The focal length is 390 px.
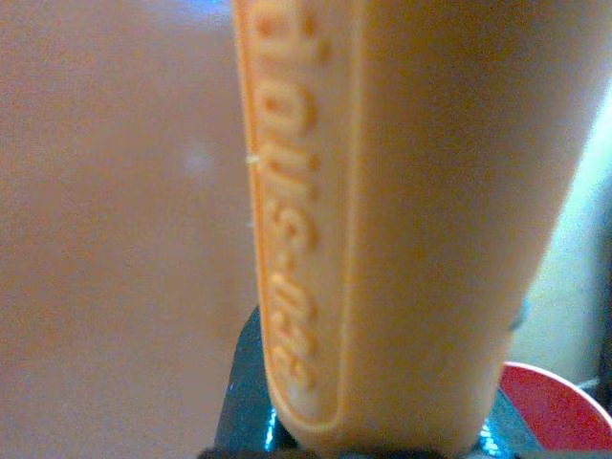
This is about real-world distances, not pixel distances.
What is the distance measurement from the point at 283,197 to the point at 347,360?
0.089 ft

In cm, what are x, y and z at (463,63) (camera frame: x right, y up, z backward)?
(1.6, 1.8, -4.1)

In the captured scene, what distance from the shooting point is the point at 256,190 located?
63 mm

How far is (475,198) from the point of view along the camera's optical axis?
0.05m

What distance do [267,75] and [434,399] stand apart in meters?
0.06

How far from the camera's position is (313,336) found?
0.06 meters

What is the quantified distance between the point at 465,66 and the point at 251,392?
62 millimetres

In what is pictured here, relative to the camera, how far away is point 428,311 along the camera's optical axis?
0.06 meters

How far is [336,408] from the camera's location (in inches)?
2.53

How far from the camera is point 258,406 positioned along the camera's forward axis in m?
0.07

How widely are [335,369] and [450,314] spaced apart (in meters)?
0.02

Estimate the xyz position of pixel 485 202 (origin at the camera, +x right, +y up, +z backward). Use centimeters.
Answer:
(2.2, 0.3, -4.8)

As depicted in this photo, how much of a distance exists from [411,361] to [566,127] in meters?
0.04

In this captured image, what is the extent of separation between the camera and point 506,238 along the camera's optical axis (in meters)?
0.05

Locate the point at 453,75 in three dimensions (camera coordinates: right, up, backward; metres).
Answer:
(0.016, 0.017, -0.042)

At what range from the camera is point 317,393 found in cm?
6.5

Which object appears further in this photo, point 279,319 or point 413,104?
point 279,319

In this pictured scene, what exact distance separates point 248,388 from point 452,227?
0.05 meters

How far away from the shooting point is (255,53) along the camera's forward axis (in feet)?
0.17
